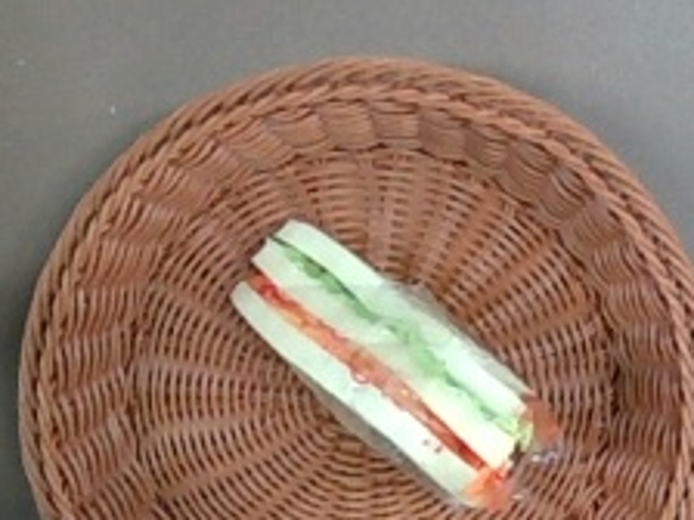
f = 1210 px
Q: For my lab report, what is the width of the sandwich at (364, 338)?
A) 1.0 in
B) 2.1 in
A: B
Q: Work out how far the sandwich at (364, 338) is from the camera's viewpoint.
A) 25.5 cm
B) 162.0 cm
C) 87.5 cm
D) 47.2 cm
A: D
